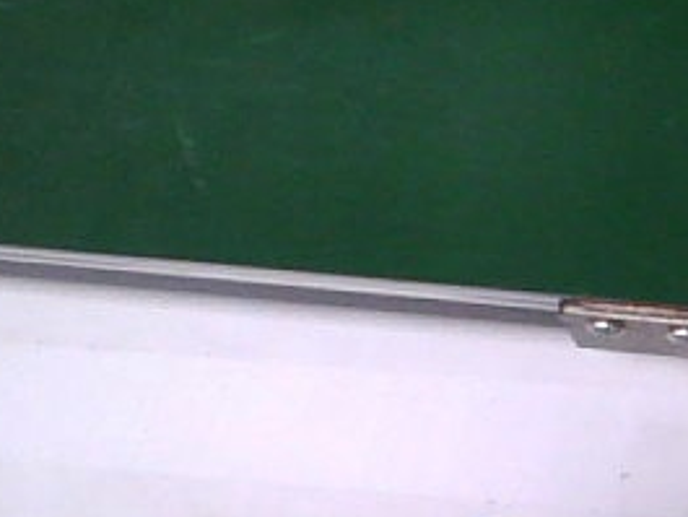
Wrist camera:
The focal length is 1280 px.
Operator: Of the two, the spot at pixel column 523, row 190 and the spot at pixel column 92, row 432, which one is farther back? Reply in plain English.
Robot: Probably the spot at pixel column 92, row 432.
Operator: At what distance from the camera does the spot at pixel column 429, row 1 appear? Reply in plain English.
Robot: I'd say 10.1 inches.
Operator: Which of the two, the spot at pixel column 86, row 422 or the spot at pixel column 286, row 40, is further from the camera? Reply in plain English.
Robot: The spot at pixel column 86, row 422 is further.
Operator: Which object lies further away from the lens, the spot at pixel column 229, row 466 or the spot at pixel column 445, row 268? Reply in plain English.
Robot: The more distant is the spot at pixel column 229, row 466.
